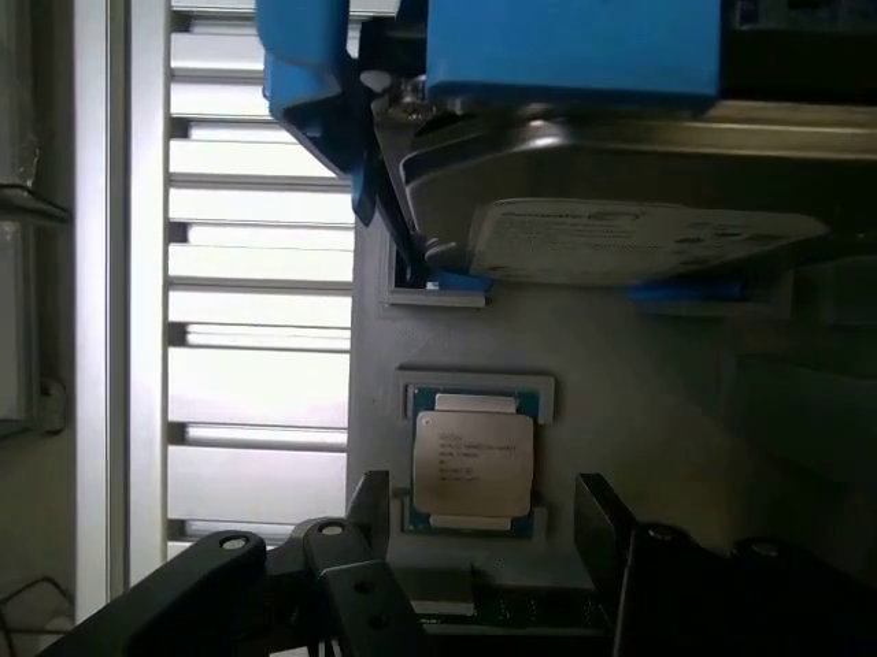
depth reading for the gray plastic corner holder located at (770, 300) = 16 cm
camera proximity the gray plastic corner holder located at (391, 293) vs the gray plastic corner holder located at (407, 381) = the gray plastic corner holder located at (391, 293)
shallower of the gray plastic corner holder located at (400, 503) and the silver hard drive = the silver hard drive
